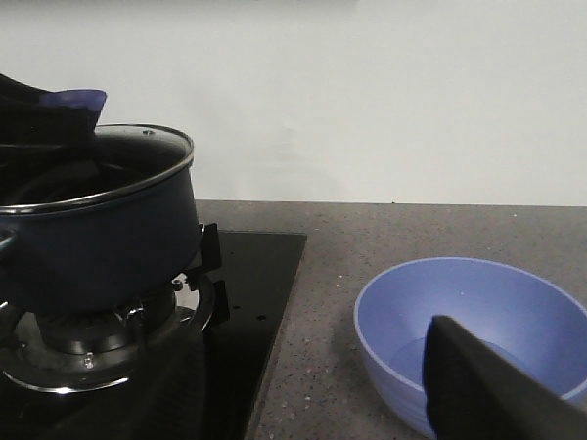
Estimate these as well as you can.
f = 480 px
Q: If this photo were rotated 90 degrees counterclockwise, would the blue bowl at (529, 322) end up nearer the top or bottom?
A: top
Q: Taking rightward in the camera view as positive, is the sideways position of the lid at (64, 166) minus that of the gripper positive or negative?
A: negative
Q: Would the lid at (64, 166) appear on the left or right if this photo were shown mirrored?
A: right
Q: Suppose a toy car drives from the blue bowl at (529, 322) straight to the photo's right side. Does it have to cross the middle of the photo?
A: no
